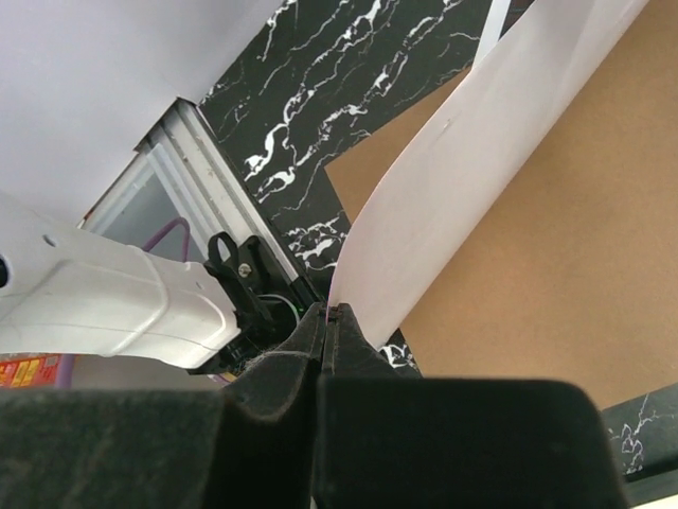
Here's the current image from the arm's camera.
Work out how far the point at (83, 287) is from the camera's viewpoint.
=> 0.215 m
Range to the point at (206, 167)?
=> 0.550 m
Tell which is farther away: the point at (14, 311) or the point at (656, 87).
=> the point at (656, 87)
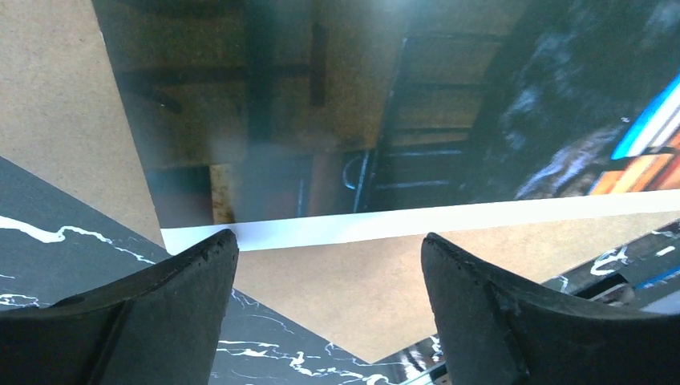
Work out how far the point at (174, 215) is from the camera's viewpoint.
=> 0.139 m
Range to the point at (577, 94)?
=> 0.140 m
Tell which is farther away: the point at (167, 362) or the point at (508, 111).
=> the point at (508, 111)
